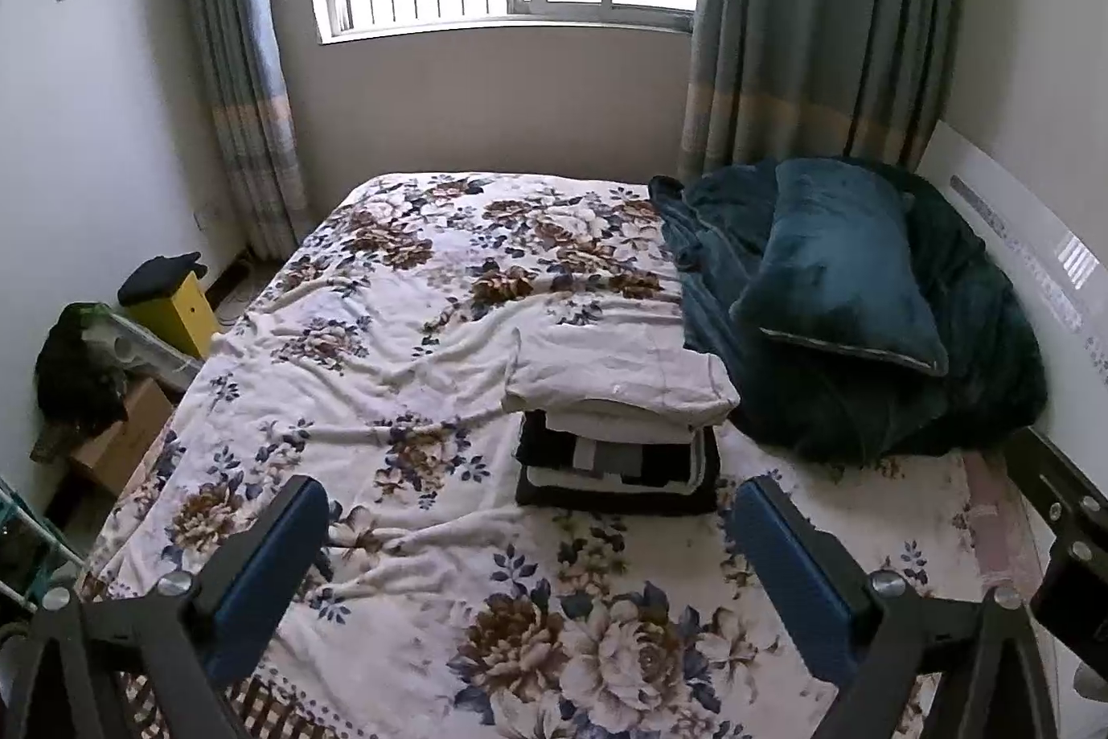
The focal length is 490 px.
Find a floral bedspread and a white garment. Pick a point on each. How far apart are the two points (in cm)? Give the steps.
Floral bedspread: at (553, 667), depth: about 50.4 cm
White garment: at (634, 370), depth: about 65.6 cm
Gap across the image: about 37.8 cm
Depth gap = 65.6 - 50.4 = 15.2 cm
Distance = sqrt(gap across the image^2 + depth gap^2) = sqrt(37.8^2 + 15.2^2) = 40.7 cm
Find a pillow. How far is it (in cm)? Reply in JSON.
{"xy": [835, 283], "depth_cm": 75.7}
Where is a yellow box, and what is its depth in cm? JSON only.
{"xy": [182, 319], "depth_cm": 132.9}
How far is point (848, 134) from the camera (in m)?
1.378
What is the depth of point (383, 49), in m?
1.529
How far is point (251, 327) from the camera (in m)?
0.989
